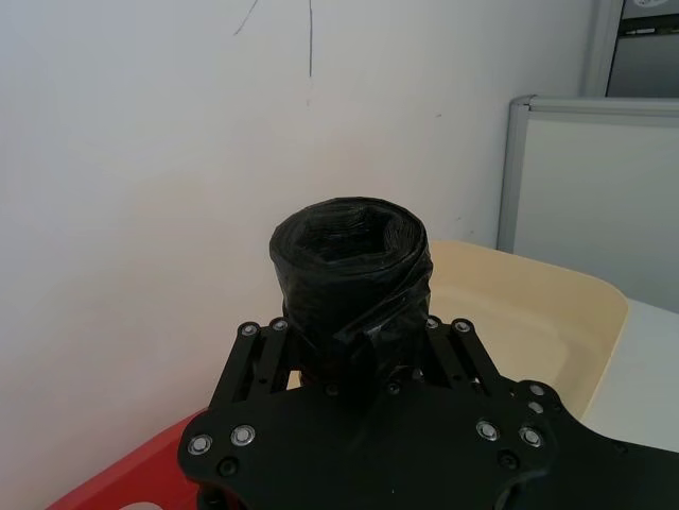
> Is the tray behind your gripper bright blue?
No, the tray behind the gripper is beige.
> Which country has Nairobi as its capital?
Nairobi is the capital of Kenya.
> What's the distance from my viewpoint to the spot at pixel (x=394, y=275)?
0.122m
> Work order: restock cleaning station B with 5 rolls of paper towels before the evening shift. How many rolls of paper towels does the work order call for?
5 rolls
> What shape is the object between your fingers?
A cylinder with a hollow center
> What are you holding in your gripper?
A roll of black plastic bags
